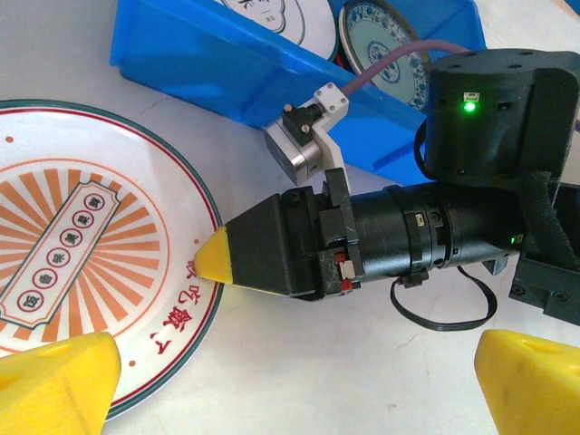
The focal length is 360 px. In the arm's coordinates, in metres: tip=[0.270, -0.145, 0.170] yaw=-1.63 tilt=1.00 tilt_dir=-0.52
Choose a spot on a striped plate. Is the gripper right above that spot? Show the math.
Striped plate: at (90, 226)
Going straight down, the gripper lands at: (157, 360)
Offset right in the image ≈ -0.047 m
Offset up in the image ≈ 0.074 m
Image right, in the arm's axes = (cos(yaw), sin(yaw)) = (cos(-1.63), sin(-1.63)) = (-0.059, -0.998)
Image up, in the arm's axes = (-sin(yaw), cos(yaw)) = (0.998, -0.059)
Move = offset right · image right + offset up · image up = -0.047 · (-0.059, -0.998) + 0.074 · (0.998, -0.059) = (0.077, 0.043) m
Goal = tip + move = (0.270, -0.145) + (0.077, 0.043) = (0.347, -0.102) m
Distance to move = √(0.077² + 0.043²) = 0.088 m
Lined up (within 0.02 m)? 0.088 ≥ 0.02, so no
